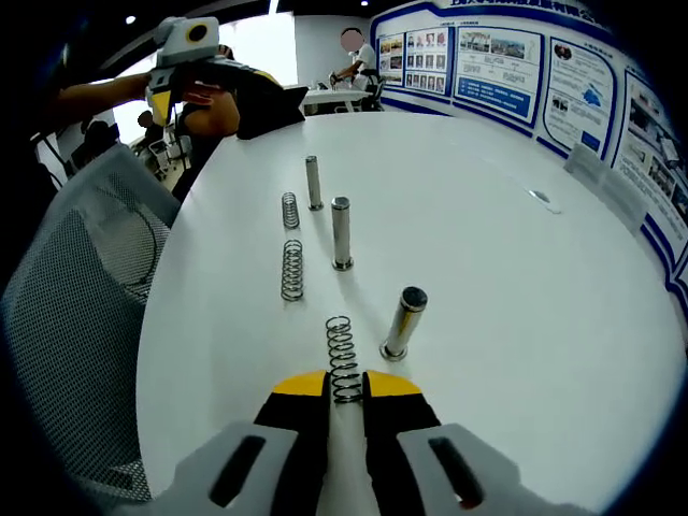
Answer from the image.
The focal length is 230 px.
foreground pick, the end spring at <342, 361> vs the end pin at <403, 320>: the end pin
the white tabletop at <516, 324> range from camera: 14 cm
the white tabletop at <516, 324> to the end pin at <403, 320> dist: 12 cm
